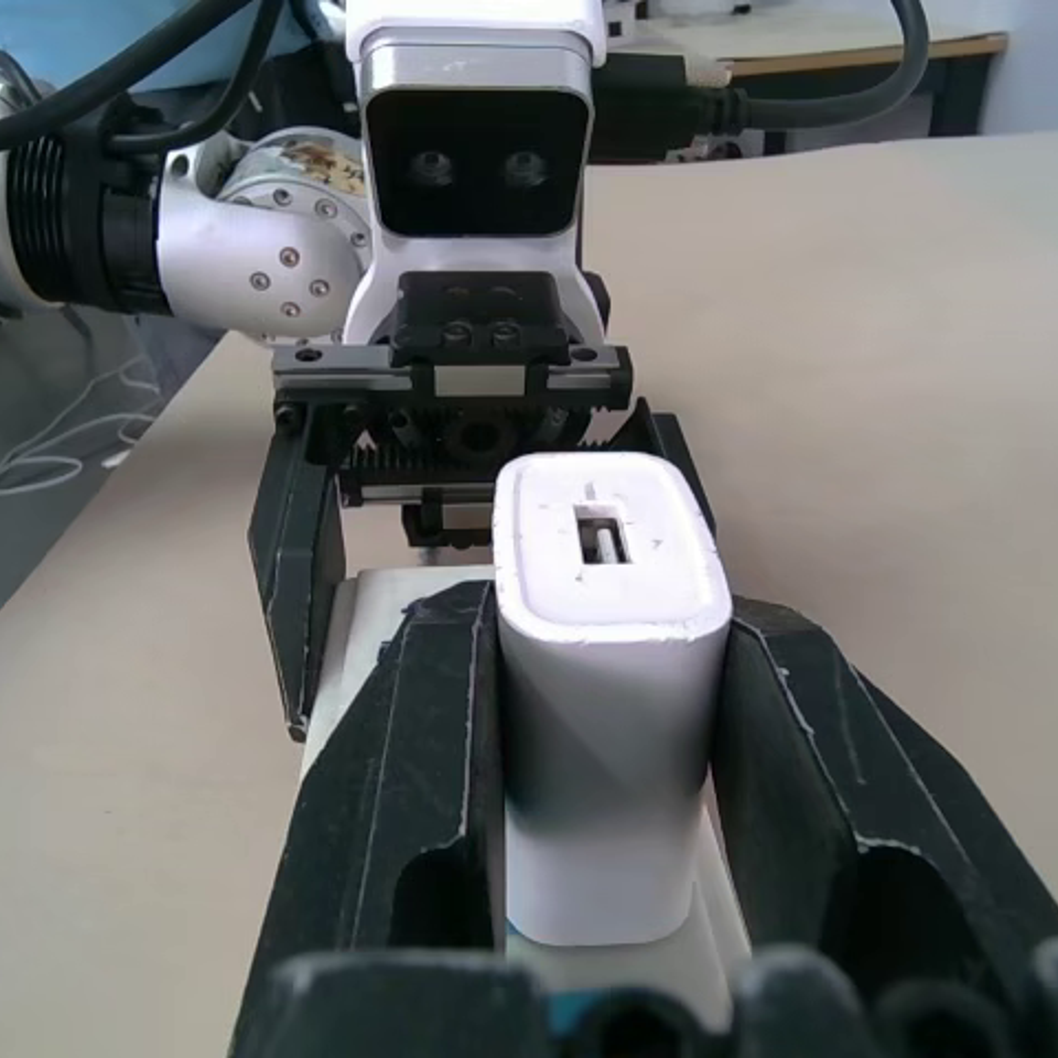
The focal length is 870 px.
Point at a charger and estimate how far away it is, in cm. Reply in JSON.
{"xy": [607, 651], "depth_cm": 7.9}
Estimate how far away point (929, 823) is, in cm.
6.1
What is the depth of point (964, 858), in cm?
5.9
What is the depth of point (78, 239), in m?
0.251
